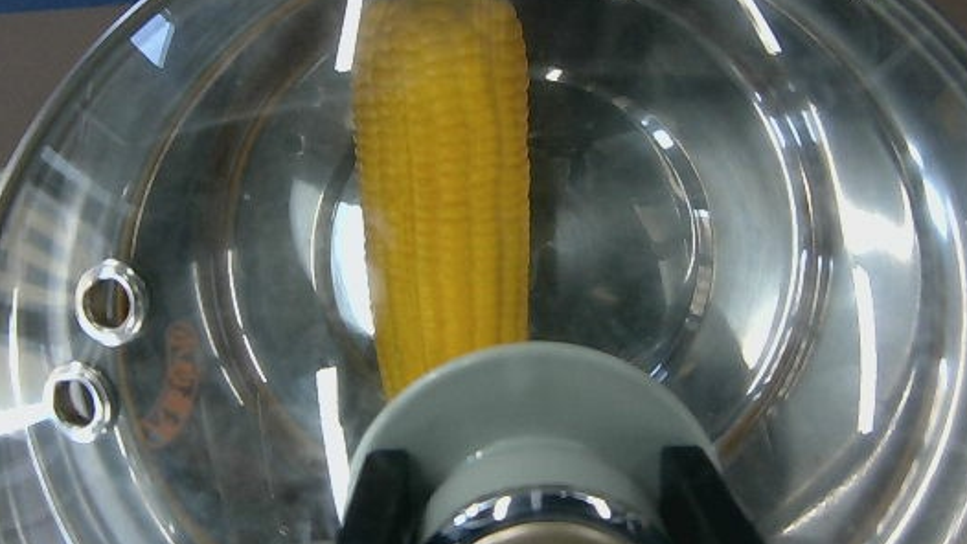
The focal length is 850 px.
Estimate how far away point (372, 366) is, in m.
0.254
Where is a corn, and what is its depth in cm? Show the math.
Pixel: (438, 89)
Edge pixels: (360, 189), (528, 186)
Span in pixels = √((528 − 360)² + (189 − 186)²) = 168 px
Real span ≈ 4.7 cm
Distance from the camera = focal length × real span / span in pixels = 850 × 4.7 / 168 = 23.8 cm
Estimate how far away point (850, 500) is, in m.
0.230
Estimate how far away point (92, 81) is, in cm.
18.2
